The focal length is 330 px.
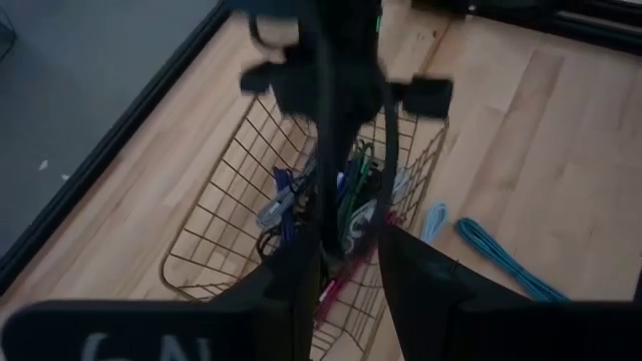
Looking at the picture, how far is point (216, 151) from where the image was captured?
1.692 ft

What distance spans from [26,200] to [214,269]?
1729 mm

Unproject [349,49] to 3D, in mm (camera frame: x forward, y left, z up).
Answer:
(236, -19, 98)

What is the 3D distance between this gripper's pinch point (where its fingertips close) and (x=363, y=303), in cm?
32.1

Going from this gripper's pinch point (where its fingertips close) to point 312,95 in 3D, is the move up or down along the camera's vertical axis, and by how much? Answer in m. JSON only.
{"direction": "up", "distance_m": 0.080}

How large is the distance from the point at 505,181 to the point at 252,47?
18.66 inches

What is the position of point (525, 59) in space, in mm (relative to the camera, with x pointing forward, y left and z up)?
(500, -314, 193)

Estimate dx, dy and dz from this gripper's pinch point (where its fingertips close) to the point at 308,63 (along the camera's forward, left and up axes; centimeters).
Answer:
(11.7, 2.1, 10.3)

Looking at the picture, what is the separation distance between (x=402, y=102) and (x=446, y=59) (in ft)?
1.089

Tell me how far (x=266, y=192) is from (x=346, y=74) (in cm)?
28.4

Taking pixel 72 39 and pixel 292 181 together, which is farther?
pixel 72 39

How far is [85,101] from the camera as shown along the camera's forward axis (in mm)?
1763

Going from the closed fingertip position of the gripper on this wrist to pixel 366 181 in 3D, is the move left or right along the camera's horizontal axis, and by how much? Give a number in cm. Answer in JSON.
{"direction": "right", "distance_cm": 4.7}

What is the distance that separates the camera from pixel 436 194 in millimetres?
440

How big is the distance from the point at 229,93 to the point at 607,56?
594 mm

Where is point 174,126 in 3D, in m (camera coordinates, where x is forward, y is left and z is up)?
(0.546, 0.252, 0.096)

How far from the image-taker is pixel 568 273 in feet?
1.252

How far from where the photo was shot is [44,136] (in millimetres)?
1710

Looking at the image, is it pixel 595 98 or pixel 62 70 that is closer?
pixel 595 98

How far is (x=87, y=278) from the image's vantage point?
18.32 inches

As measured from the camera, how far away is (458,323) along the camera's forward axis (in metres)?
0.057

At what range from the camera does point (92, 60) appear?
6.155 feet

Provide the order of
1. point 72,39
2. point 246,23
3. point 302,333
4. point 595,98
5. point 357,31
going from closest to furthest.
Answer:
1. point 302,333
2. point 357,31
3. point 595,98
4. point 246,23
5. point 72,39

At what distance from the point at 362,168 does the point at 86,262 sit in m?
0.427

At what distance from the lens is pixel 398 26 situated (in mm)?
562

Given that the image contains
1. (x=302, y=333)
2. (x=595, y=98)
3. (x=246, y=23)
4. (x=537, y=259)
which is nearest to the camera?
(x=302, y=333)

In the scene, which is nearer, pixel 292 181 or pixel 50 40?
pixel 292 181
